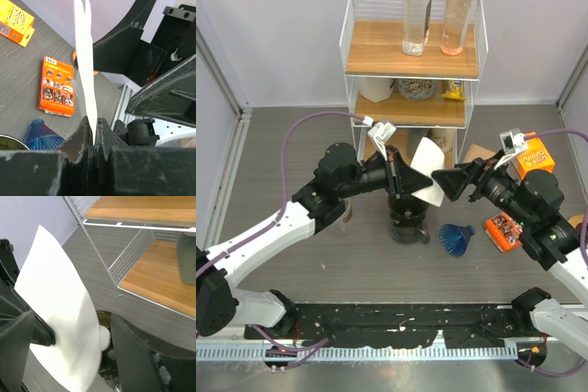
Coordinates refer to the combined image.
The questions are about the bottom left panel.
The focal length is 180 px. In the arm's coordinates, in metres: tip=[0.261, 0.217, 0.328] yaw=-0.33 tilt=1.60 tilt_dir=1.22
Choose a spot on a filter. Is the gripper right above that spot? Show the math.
Filter: pixel (64, 316)
Where the gripper would land: (71, 316)
Offset right in the picture ≈ -0.006 m
Offset up in the picture ≈ 0.001 m
Picture right, in the arm's axes = (cos(yaw), sin(yaw)) = (cos(-0.33), sin(-0.33)) = (0.946, -0.324)
Picture up, in the arm's axes = (-sin(yaw), cos(yaw)) = (0.324, 0.946)
Move = offset right × picture right + offset up × picture up = -0.006 × (0.946, -0.324) + 0.001 × (0.324, 0.946) = (-0.005, 0.003) m
Target = tip + move = (0.261, 0.217) + (-0.005, 0.003) = (0.256, 0.220) m
Distance to move = √((-0.005)² + 0.003²) = 0.006 m
Lined up (within 0.02 m)? 0.006 < 0.02, so yes
